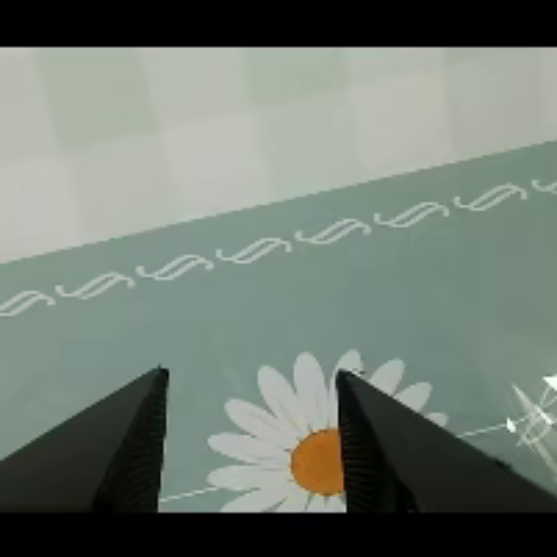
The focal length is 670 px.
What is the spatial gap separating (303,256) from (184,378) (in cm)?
7.8

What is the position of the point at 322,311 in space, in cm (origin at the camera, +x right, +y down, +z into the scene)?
(2.0, 1.5, 29.9)

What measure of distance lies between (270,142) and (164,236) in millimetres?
59

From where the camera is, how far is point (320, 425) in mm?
316

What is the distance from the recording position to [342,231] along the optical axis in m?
0.288

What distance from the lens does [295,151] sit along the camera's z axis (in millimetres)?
276

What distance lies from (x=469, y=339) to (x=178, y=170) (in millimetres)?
153

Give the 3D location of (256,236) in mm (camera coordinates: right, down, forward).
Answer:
(-9, -18, 285)

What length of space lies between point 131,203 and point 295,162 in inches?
2.75

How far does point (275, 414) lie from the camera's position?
31.2 cm

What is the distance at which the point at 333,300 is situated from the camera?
29.7 centimetres

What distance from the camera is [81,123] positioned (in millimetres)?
263

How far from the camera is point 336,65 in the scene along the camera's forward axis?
0.876ft

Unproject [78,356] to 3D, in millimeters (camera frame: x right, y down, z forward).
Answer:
(-89, 35, 294)

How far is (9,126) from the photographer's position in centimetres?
26.1

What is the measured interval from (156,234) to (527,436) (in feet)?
0.671

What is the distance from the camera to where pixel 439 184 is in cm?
28.6

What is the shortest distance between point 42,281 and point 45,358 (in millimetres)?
36
